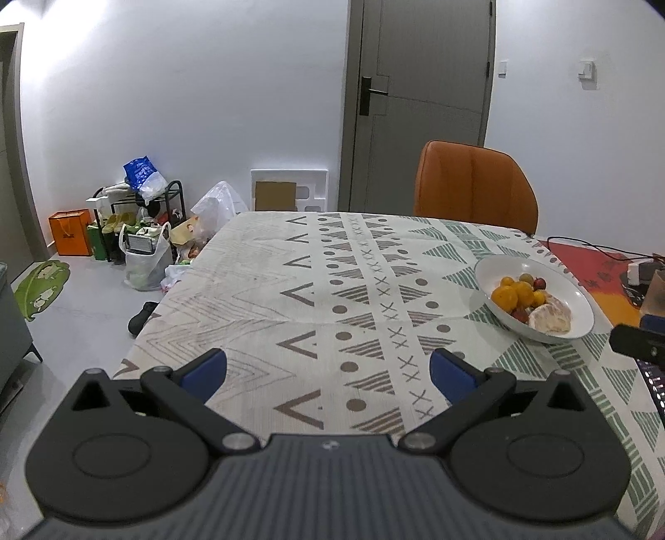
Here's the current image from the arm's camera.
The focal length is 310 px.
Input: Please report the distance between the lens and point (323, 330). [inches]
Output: I'd say 13.7 in.
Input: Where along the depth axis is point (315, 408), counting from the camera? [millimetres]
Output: 257 mm or so.
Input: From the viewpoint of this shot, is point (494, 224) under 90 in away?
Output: yep
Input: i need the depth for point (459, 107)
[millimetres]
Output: Looks like 1526 mm.
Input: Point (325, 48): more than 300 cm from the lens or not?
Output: nope
